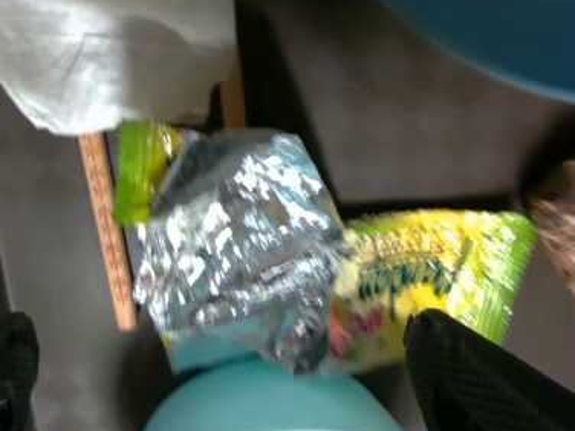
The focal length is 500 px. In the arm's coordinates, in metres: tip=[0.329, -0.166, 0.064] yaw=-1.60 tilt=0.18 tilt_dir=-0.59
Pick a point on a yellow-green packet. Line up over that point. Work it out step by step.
Yellow-green packet: at (436, 259)
Where the gripper would land: (205, 238)
Error right in the picture ≈ 0.082 m
Error up in the picture ≈ -0.023 m
Picture right, in the arm's axes = (cos(yaw), sin(yaw)) = (cos(-1.60), sin(-1.60)) = (-0.029, -1.000)
Picture up, in the arm's axes = (-sin(yaw), cos(yaw)) = (1.000, -0.029)
Move = error right × picture right + error up × picture up = 0.082 × (-0.029, -1.000) + (-0.023) × (1.000, -0.029) = (-0.025, -0.081) m
New position = tip + move = (0.329, -0.166) + (-0.025, -0.081) = (0.304, -0.247) m
Length of the move = √((-0.025)² + (-0.081)²) = 0.085 m
Lined up already (within 0.02 m)? 0.085 ≥ 0.02, so no
